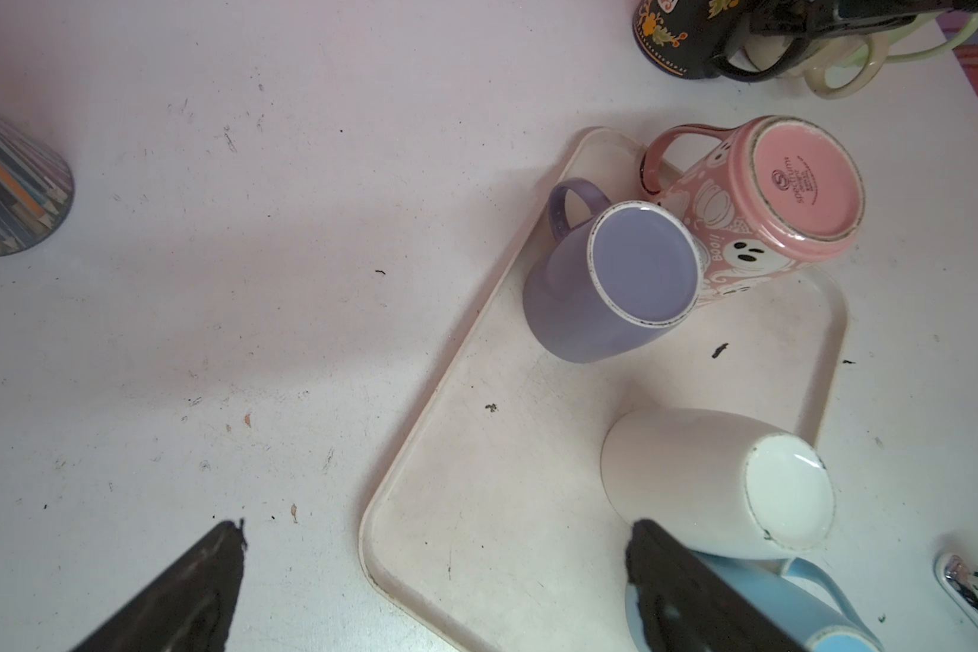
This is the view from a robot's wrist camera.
1. Move the end effector until it points at the black mug — how far in each direction, sideways and vertical in centimeters? Answer in JSON. Count left and up as positive.
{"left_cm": -22.8, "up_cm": 14.5}
2. In this wrist-cam shot, is the tray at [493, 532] on the left or the right side of the fingers? Answer in JSON.
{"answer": "right"}
3. fingertips to the tray, forward component along the gripper's pointing direction only in centimeters? Answer in JSON.
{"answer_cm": 11.7}
